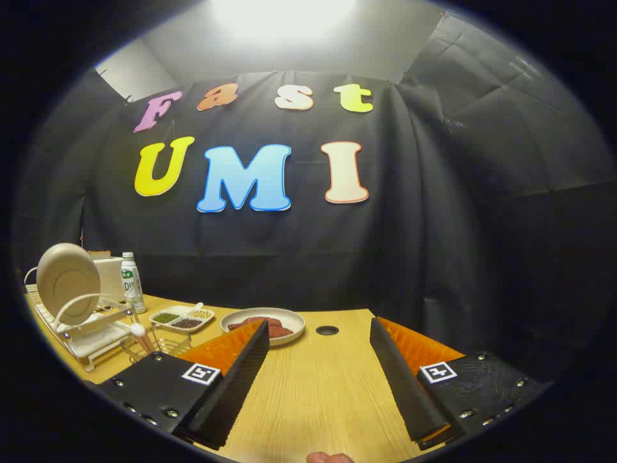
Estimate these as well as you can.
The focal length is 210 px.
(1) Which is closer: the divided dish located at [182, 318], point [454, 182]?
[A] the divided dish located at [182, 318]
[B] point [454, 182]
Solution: A
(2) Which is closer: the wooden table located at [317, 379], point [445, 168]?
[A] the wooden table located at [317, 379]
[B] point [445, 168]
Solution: A
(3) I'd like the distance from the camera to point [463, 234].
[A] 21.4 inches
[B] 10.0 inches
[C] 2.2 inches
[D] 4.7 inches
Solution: A
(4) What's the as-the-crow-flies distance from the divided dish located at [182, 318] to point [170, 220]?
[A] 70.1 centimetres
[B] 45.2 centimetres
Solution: B
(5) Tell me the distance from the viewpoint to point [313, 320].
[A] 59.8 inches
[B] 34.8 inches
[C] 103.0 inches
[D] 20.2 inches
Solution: D
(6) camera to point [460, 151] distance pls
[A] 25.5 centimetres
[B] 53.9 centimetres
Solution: B
